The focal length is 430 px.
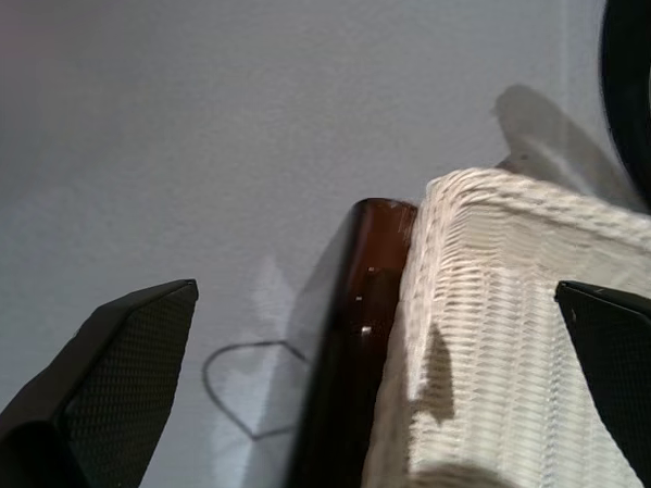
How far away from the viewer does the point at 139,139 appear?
701 millimetres

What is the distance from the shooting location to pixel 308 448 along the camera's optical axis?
0.742 ft

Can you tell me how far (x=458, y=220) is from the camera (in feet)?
0.69

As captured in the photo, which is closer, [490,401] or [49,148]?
[490,401]

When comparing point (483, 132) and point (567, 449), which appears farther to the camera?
point (483, 132)

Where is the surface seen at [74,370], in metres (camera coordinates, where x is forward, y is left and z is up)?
(0.068, 0.040, -0.020)

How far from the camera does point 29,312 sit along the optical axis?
59.9cm

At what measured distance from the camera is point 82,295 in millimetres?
609

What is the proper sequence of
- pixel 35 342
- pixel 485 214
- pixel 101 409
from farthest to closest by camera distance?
pixel 35 342 > pixel 485 214 > pixel 101 409

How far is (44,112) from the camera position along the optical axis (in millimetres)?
721

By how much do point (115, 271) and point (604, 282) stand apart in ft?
1.98

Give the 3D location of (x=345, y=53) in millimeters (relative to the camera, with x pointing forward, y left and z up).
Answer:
(762, -35, 339)

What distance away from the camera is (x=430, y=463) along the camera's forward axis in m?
0.22

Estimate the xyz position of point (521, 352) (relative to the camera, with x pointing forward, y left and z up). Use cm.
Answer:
(24.4, -11.4, -6.3)

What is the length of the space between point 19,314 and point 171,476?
316mm

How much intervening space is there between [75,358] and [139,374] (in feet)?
0.05

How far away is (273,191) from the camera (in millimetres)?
667

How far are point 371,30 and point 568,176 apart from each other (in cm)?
43.0

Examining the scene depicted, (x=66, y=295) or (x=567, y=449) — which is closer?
(x=567, y=449)

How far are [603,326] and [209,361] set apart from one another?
1.825ft

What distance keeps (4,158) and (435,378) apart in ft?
2.52

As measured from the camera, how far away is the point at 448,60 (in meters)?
0.76

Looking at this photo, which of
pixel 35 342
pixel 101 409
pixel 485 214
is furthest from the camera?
pixel 35 342
